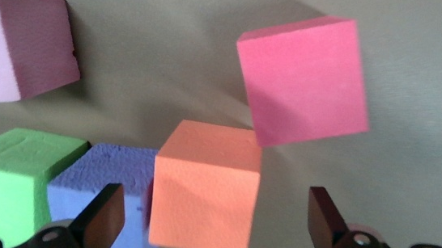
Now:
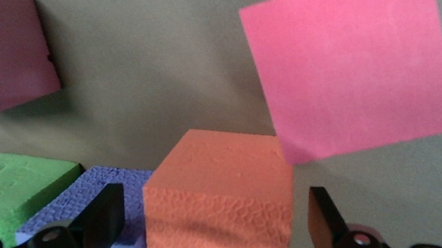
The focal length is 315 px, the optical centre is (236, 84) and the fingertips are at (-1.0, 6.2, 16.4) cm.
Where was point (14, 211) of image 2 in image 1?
[45, 171]
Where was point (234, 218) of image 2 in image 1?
[219, 182]
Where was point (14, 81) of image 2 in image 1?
[44, 71]
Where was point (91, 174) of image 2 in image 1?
[98, 148]
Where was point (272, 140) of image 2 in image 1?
[246, 132]
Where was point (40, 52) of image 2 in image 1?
[67, 49]
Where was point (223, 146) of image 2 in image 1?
[210, 134]
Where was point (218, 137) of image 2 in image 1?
[206, 127]
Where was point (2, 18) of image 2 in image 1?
[39, 20]
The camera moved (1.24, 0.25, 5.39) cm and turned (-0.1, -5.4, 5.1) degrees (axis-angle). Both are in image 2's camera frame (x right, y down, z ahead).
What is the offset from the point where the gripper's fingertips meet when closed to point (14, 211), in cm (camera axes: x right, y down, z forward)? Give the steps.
Same point in image 1: (45, 171)
Lens distortion: small
Corrected for the turn = (45, 171) rotated by (0.1, 5.4, -5.1) degrees = (91, 181)
Parallax in x = 91 - 14 = 77 px
Pixels from centre = 91 - 236 = -145 px
Depth = (focal length * move right - pixels from centre * move ahead) / parallax = (315 * 1.24 - (-145) * 5.39) / 77 = (390.6 - (-781.55)) / 77 = 1172.15 / 77 = 15.2 cm
Right of the camera = (x - centre x) * depth / focal length = (14 - 236) * 15.2 / 315 = -10.7 cm
Down from the camera = (y - centre y) * depth / focal length = (211 - 84) * 15.2 / 315 = 6.1 cm
Offset = (right, down, depth) - fingertips = (-10.7, 6.1, 15.2) - (-1.0, 6.2, 16.4) = (-9.7, -0.1, -1.2) cm
Would closing now pinch that exact spot? no
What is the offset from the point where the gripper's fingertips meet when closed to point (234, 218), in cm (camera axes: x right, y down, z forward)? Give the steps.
Same point in image 1: (219, 182)
Lens distortion: small
Corrected for the turn = (219, 182) rotated by (0.1, 5.4, -5.1) degrees = (257, 181)
Parallax in y = 181 - 218 = -37 px
Pixels from centre = 181 - 84 = 97 px
Depth = (focal length * move down - pixels from centre * move ahead) / parallax = (315 * 0.25 - 97 * 5.39) / (-37) = (78.75 - 522.83) / (-37) = -444.08 / (-37) = 12.0 cm
Right of the camera = (x - centre x) * depth / focal length = (234 - 236) * 12.0 / 315 = -0.1 cm
Down from the camera = (y - centre y) * depth / focal length = (218 - 84) * 12.0 / 315 = 5.1 cm
Offset = (right, down, depth) - fingertips = (-0.1, 5.1, 12.0) - (-1.0, 6.2, 16.4) = (0.9, -1.1, -4.4) cm
Would closing now pinch that exact spot? maybe
